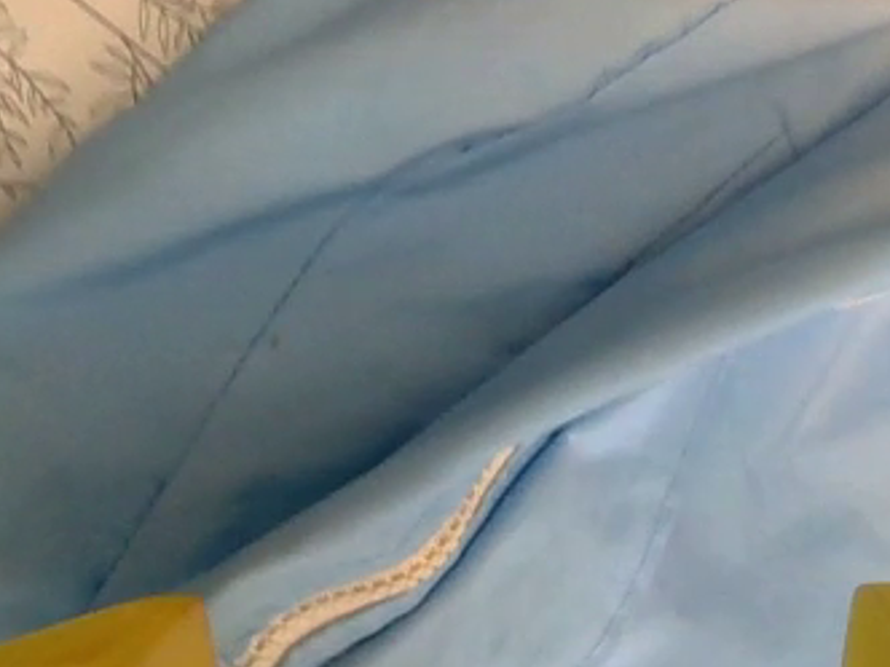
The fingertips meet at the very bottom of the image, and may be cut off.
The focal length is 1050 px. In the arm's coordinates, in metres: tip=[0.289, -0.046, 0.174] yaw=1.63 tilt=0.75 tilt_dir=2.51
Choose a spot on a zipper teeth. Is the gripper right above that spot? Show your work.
Zipper teeth: pixel (406, 574)
Going straight down, the gripper lands at: (184, 496)
Gap right in the image ≈ 0.031 m
Gap up in the image ≈ -0.013 m
Image right, in the arm's axes = (cos(yaw), sin(yaw)) = (cos(1.63), sin(1.63)) = (-0.059, 0.998)
Image up, in the arm's axes = (-sin(yaw), cos(yaw)) = (-0.998, -0.059)
Move = gap right × image right + gap up × image up = 0.031 × (-0.059, 0.998) + (-0.013) × (-0.998, -0.059) = (0.011, 0.032) m
New position = tip + move = (0.289, -0.046) + (0.011, 0.032) = (0.300, -0.014) m
Length of the move = √(0.011² + 0.032²) = 0.034 m
Lined up (within 0.02 m)? 0.034 ≥ 0.02, so no
